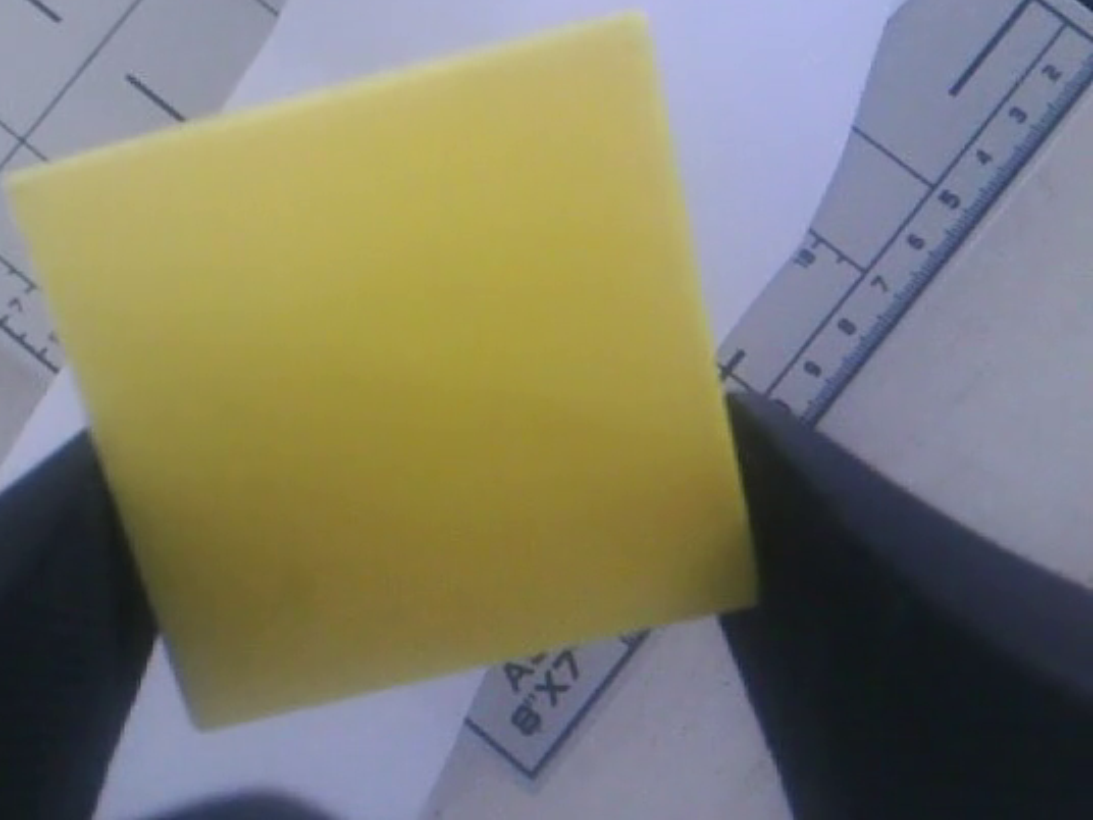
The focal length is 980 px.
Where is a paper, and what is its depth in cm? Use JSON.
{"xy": [384, 325], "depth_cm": 10.0}
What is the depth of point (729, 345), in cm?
18.5
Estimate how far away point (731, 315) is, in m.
0.185
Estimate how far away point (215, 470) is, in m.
0.102
